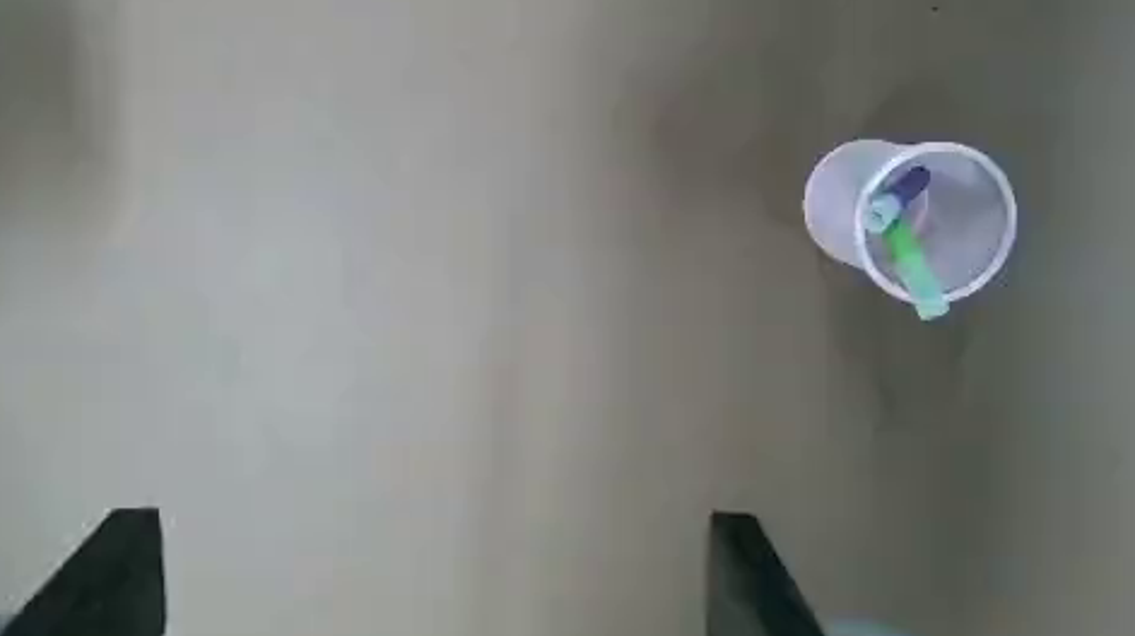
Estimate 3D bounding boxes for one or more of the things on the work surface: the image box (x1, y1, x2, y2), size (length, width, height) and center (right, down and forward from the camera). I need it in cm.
1. white plastic cup: [805, 140, 1017, 304]; [9.6, 8.7, 9.1]; [19.6, -6.4, 57.6] cm

